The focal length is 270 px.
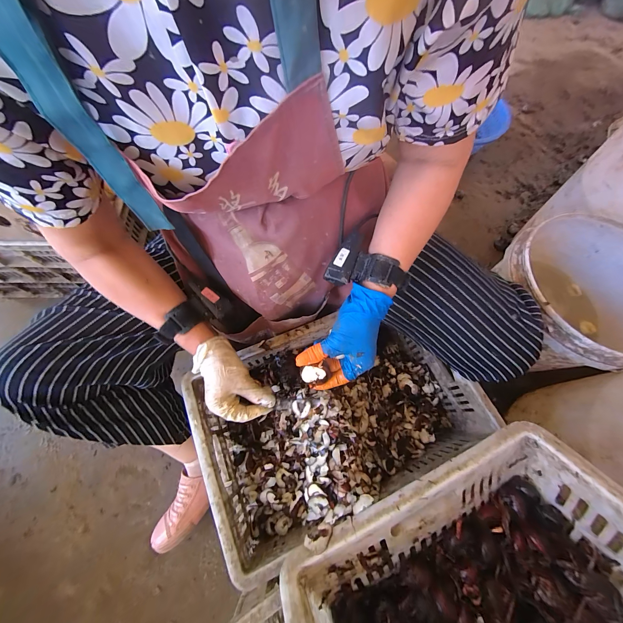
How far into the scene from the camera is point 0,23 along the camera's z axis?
0.12m

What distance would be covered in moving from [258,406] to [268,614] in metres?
0.24

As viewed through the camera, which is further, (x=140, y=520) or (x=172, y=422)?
(x=140, y=520)

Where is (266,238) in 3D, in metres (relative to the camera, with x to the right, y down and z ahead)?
(-0.056, -0.090, 0.328)

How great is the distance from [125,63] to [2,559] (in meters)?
0.98

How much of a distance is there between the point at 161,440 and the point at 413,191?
21.42 inches

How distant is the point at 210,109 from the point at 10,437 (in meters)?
0.95

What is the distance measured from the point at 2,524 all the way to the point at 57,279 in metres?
0.57

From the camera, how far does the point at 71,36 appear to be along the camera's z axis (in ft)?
0.47

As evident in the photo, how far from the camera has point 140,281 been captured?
12.94 inches

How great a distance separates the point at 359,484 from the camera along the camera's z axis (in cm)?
41.0

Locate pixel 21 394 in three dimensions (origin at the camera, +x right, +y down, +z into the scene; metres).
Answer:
(-0.360, 0.103, 0.330)

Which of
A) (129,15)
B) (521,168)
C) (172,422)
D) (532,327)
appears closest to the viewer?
(129,15)

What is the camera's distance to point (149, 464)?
63.9 centimetres

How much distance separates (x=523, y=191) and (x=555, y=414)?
887 millimetres

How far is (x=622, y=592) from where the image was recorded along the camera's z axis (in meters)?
0.29

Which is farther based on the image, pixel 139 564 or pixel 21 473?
pixel 21 473

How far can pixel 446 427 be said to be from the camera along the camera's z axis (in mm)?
565

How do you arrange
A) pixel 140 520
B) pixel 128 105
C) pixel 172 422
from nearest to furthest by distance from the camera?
pixel 128 105
pixel 172 422
pixel 140 520

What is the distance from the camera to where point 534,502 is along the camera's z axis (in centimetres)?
34.3

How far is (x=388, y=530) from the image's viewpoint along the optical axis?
0.30m

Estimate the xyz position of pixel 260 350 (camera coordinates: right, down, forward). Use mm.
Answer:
(-90, 70, 472)

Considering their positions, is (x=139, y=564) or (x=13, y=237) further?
(x=139, y=564)
